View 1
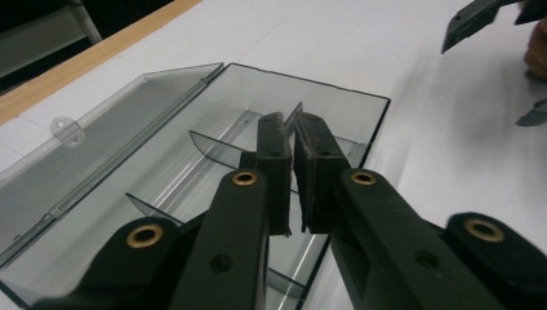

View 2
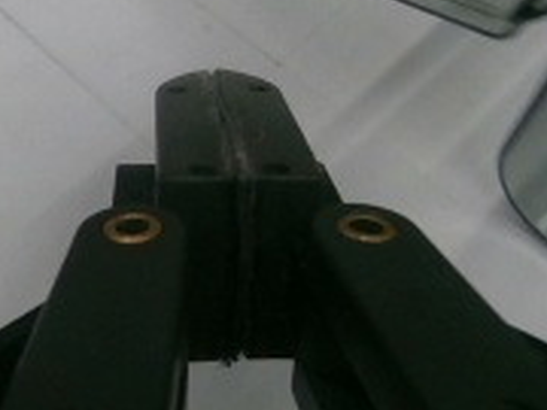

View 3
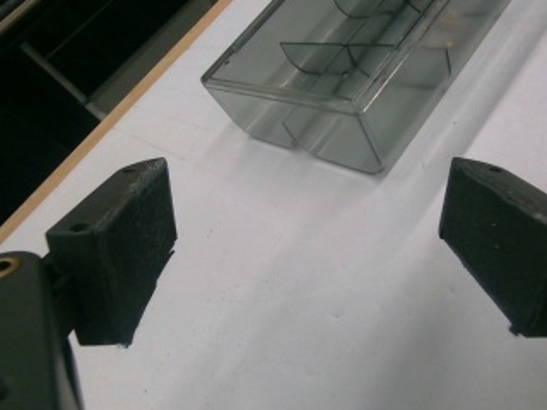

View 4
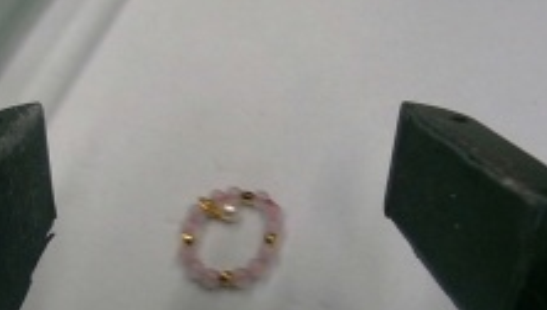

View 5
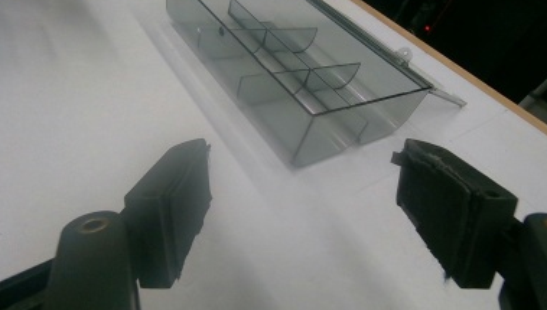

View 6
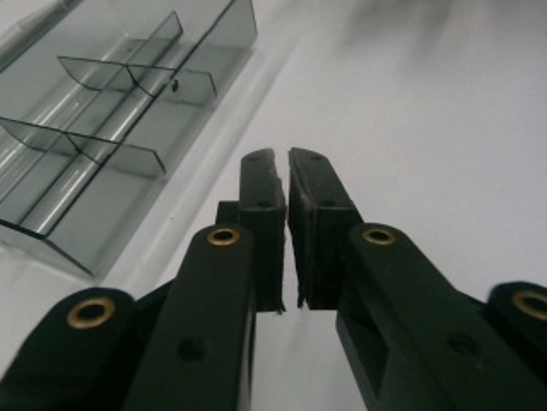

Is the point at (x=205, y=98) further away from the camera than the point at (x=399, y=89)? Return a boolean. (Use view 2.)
False
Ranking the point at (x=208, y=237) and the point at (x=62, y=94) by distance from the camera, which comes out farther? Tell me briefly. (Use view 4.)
The more distant is the point at (x=62, y=94).
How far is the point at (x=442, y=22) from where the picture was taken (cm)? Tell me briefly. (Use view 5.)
The point at (x=442, y=22) sits about 179.3 cm away.
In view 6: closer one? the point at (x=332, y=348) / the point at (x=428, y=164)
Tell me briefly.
The point at (x=332, y=348) is nearer the lens.
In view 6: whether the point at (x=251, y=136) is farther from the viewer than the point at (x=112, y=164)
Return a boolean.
True
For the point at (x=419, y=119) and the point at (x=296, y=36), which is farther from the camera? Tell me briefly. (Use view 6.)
It would be the point at (x=296, y=36).
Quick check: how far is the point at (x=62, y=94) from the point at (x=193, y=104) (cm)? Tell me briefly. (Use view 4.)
About 4.2 cm apart.
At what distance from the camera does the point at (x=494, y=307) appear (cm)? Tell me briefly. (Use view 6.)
It's about 6.3 cm away.
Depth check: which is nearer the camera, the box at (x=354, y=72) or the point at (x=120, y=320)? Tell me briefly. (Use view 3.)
The point at (x=120, y=320), by the look of it.
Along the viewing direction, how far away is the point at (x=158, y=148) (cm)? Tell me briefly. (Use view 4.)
Approximately 15.2 cm.
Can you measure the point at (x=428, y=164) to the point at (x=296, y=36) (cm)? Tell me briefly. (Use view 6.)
Looks like 13.7 cm.
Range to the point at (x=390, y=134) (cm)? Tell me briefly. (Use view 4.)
The depth is 15.6 cm.
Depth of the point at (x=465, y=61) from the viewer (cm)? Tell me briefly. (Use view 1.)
About 26.7 cm from the camera.
